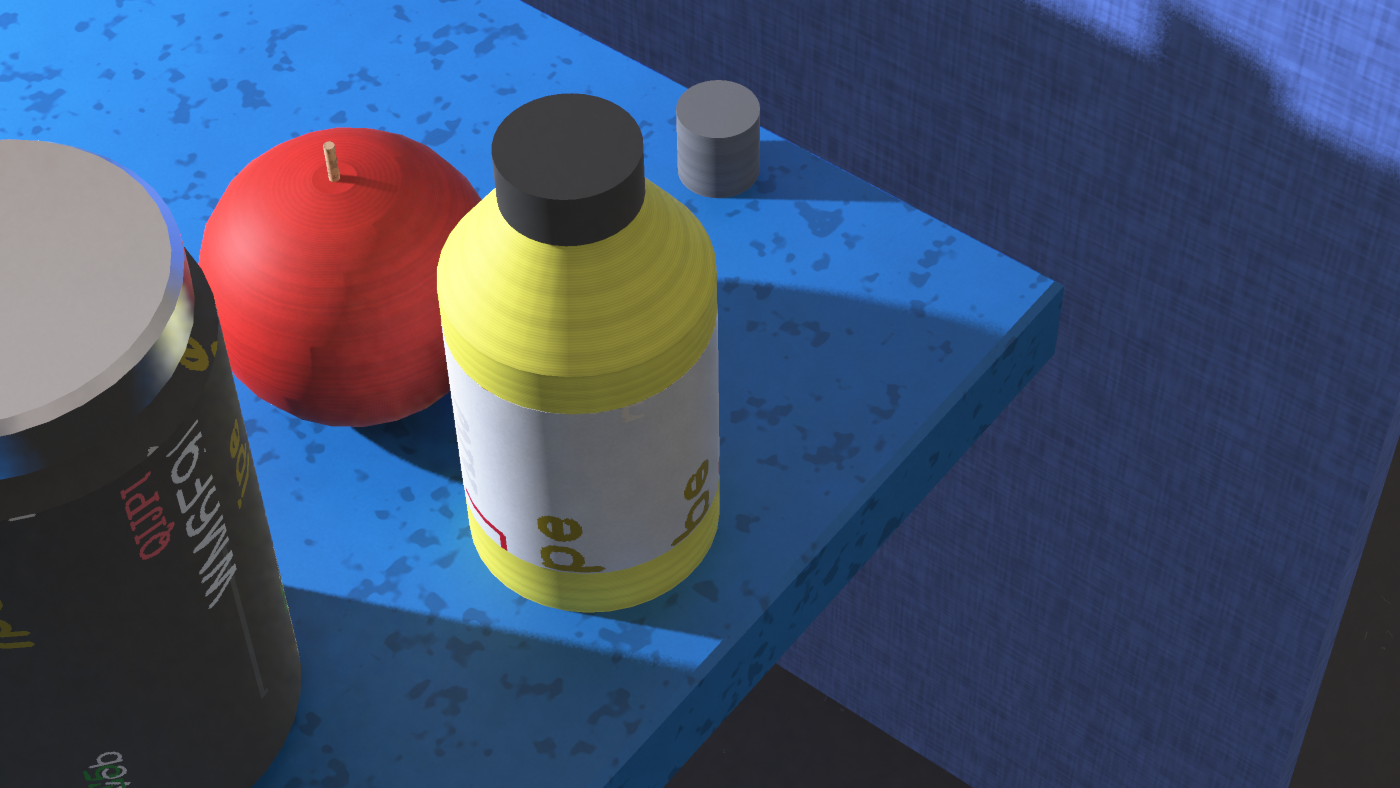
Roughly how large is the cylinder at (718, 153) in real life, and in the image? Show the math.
Real size ≈ 3.0 cm
Endpoints: (718, 80), (718, 197)
Apparent size = 197 − 80 = 117 px
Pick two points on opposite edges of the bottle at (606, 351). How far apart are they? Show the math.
Real size ≈ 5.6 cm
Endpoints: (446, 356), (717, 349)
Apparent size = √((717 − 446)² + (356 − 349)²) = 271 px
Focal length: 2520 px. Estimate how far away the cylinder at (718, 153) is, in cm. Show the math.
Distance = focal length × real size ÷ apparent size = 2520 × 3.0 ÷ 117 = 64.6 cm
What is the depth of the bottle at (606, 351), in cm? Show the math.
Distance = focal length × real size ÷ apparent size = 2520 × 5.6 ÷ 271 = 52.1 cm
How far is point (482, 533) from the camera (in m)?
0.57
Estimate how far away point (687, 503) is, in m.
0.55
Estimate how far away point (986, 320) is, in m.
0.62
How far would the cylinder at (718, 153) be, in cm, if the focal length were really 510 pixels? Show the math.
Distance = focal length × real size ÷ apparent size = 510 × 3.0 ÷ 117 = 13.1 cm
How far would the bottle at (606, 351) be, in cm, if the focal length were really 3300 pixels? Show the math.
Distance = focal length × real size ÷ apparent size = 3300 × 5.6 ÷ 271 = 68.2 cm
